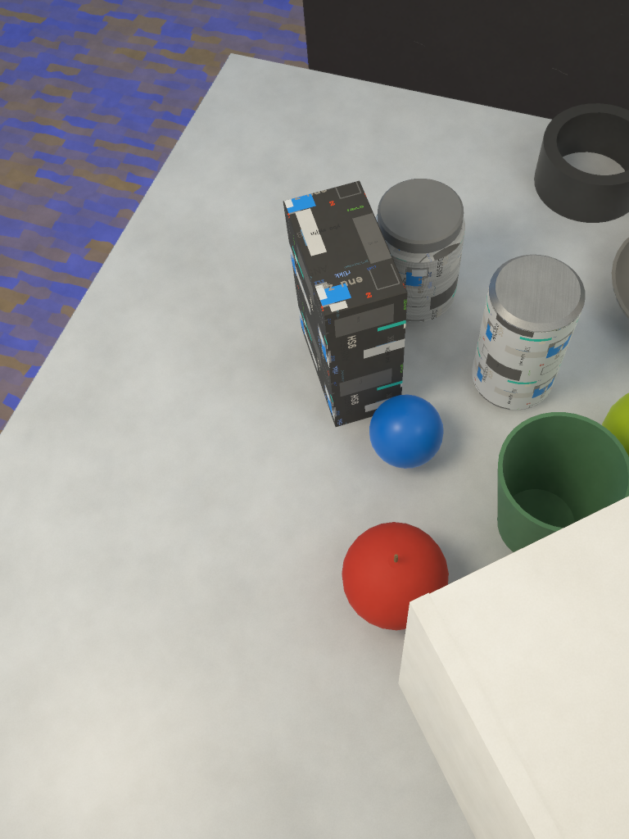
Operator: Tell me the distance from the camera to the ball located at [406, 431].
Robot: The distance from the camera to the ball located at [406, 431] is 595 millimetres.
Operator: Quick one: depth of the point at [566, 734]?
Robot: The image puts the point at [566, 734] at a depth of 342 millimetres.
Operator: Work out whether the can located at [526, 330] or the point at [415, 321] is the more distant one.
Robot: Of the can located at [526, 330] and the point at [415, 321], the one with the larger depth is the point at [415, 321].
Operator: In this picture, how far from the camera is the cup located at [556, 475]?
Robot: From the look of it, the cup located at [556, 475] is 599 millimetres from the camera.
Operator: Nearer to camera: the point at [403, 294], or the point at [429, 600]?
Robot: Of the point at [403, 294] and the point at [429, 600], the shallower in depth is the point at [429, 600].
Operator: Which object has the greater depth, the point at [369, 197] or the point at [391, 324]?
Robot: Of the point at [369, 197] and the point at [391, 324], the more distant from the viewpoint is the point at [369, 197].
Operator: If you stretched a string from the ball located at [406, 431] straight to the can located at [526, 330], how long would it be?
Robot: distance from the ball located at [406, 431] to the can located at [526, 330] is roughly 112 millimetres
Operator: How far is the point at [389, 588] from me, looking through this camera?
Robot: The range from the camera to the point at [389, 588] is 531 millimetres.
